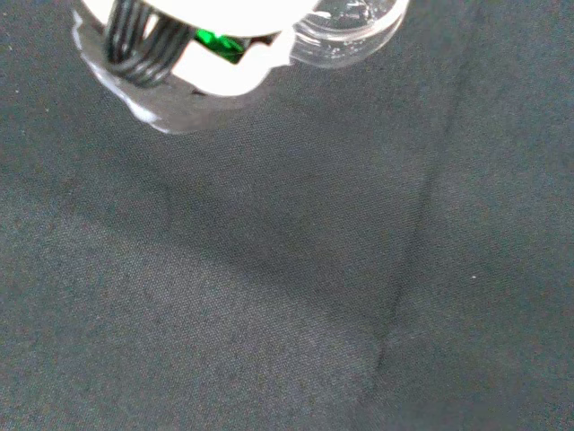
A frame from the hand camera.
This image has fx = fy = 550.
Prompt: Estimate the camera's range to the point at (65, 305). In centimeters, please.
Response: About 17.9 cm

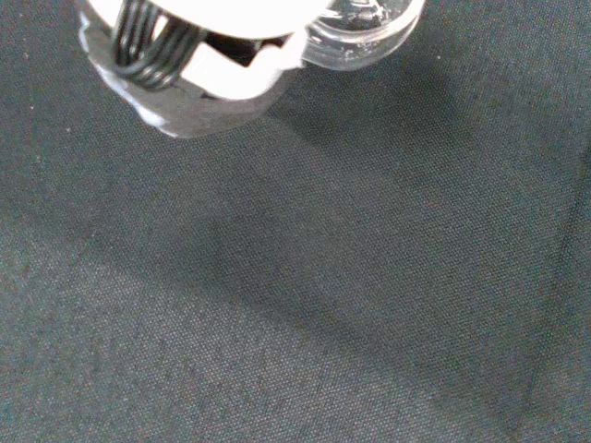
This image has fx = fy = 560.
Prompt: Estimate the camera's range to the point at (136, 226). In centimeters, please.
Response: About 15.1 cm

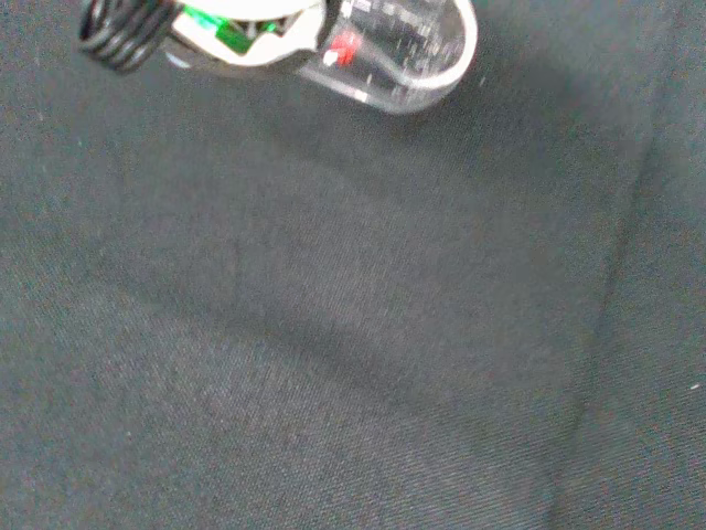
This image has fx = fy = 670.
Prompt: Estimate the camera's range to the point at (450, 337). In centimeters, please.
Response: About 16.7 cm

